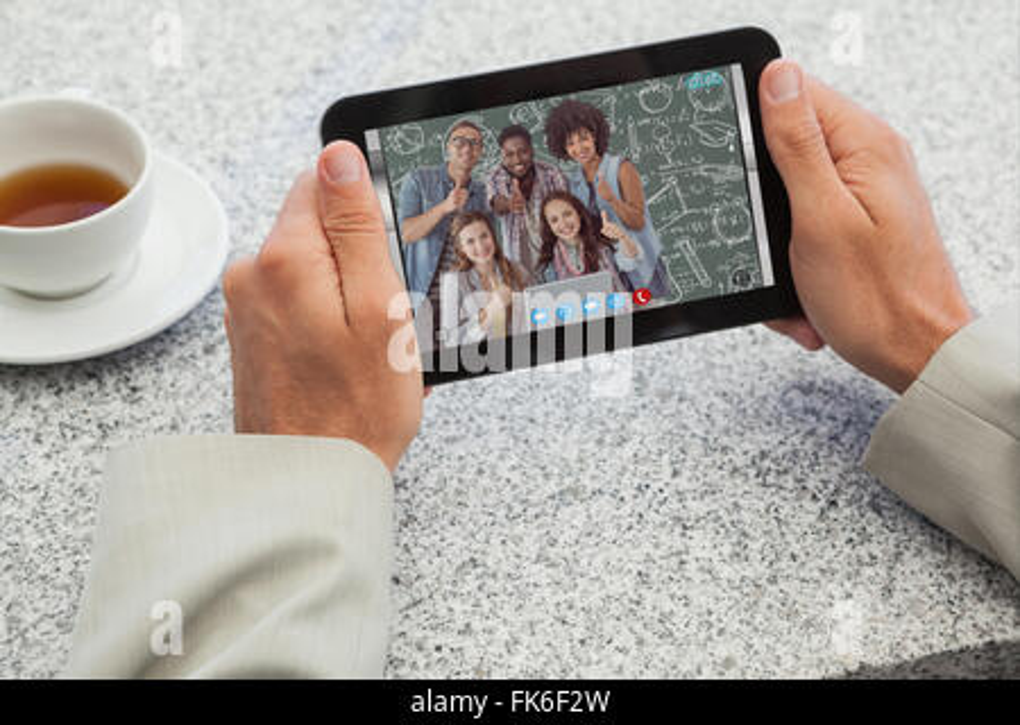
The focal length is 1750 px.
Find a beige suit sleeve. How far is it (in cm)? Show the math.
Pixel: (239, 560)
Edges: (87, 585), (391, 538)
Size in the image = sqrt((391 - 87)^2 + (585 - 538)^2) = 308 px
Actual size: about 12.2 cm
Depth = focal length * actual size / size in the image = 1750 * 12.2 / 308 = 69.3 cm
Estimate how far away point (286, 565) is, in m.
0.692
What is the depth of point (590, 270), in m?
0.778
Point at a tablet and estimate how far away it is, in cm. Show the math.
Pixel: (581, 200)
Edges: (386, 218), (780, 182)
Size in the image = sqrt((780 - 386)^2 + (218 - 182)^2) = 396 px
Actual size: about 17.6 cm
Depth = focal length * actual size / size in the image = 1750 * 17.6 / 396 = 77.8 cm
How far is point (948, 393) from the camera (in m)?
0.749
